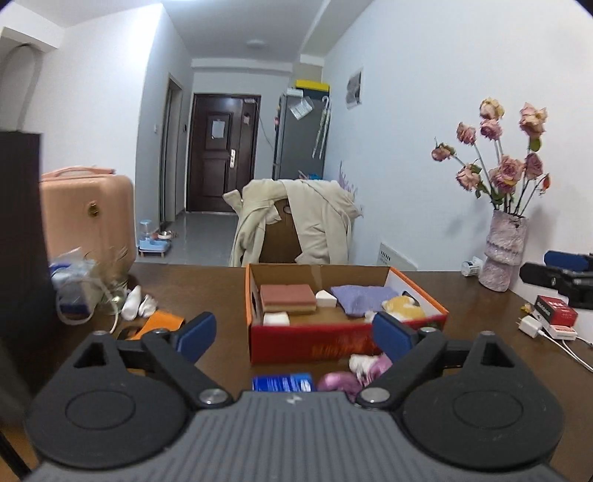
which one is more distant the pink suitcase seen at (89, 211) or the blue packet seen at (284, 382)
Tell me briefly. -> The pink suitcase, I'd say.
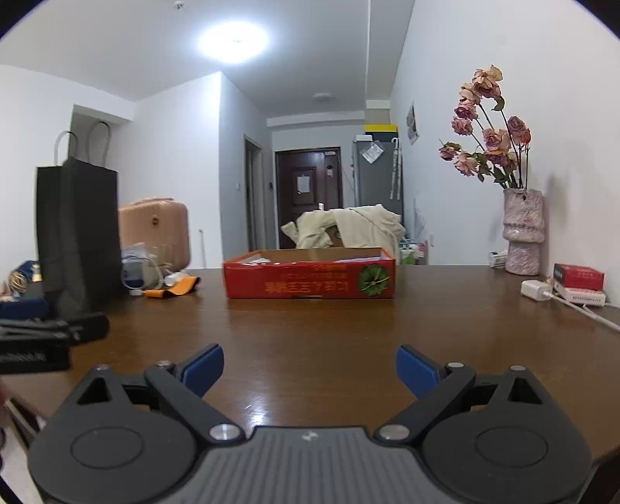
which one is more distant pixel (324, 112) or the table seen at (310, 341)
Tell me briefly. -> Pixel (324, 112), I'd say.
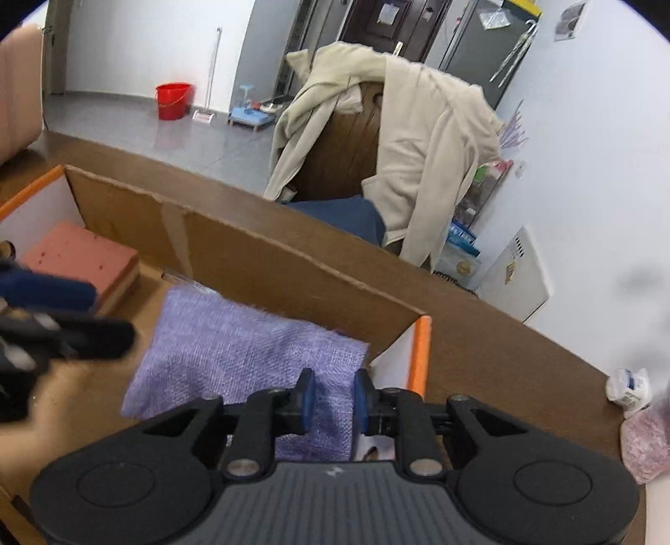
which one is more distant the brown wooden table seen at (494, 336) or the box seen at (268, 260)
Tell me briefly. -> The brown wooden table, I'd say.
